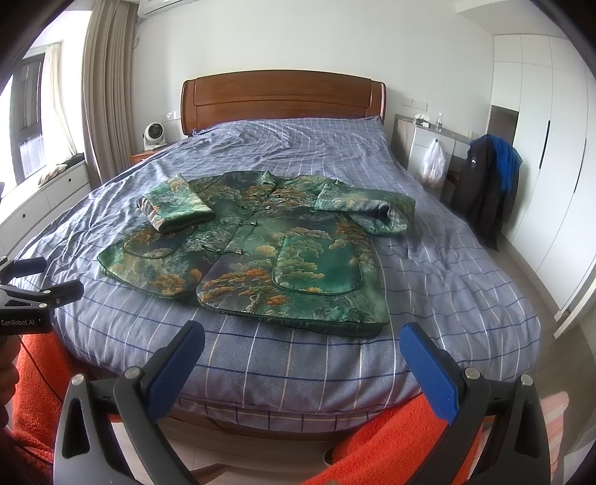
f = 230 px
Q1. Of point (x=215, y=90) and point (x=368, y=374), which has the smaller depth?
a) point (x=215, y=90) b) point (x=368, y=374)
A1. b

Q2. Please verify whether the lens is less than 20 in from point (x=329, y=389).
a) No b) Yes
A2. b

Q3. Is point (x=390, y=282) more distant from the camera than 30 in?
a) No b) Yes
A3. a

